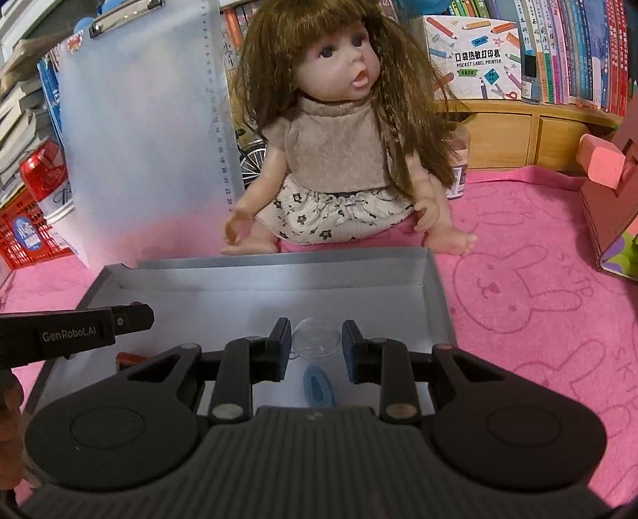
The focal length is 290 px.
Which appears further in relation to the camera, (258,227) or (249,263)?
(258,227)

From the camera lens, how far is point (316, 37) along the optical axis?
159 mm

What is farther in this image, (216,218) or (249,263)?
(216,218)

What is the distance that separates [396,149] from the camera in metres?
0.22

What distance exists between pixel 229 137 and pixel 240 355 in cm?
23.4

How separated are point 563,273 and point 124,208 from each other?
0.44 metres

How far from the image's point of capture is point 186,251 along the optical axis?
29.1 centimetres

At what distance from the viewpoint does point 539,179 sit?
273 mm

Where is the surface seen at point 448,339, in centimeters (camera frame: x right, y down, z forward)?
(6.9, 4.4, 13.8)

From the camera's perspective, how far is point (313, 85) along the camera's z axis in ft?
0.62

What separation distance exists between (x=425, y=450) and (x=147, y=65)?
365 millimetres

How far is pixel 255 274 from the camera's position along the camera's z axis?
0.718ft

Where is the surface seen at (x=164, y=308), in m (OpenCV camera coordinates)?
(-0.129, 0.047, 0.228)

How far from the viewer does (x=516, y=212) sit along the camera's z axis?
24.6cm

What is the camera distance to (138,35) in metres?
0.22

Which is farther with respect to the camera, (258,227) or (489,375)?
(258,227)

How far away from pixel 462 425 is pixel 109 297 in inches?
12.23

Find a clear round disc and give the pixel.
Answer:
[317, 338]
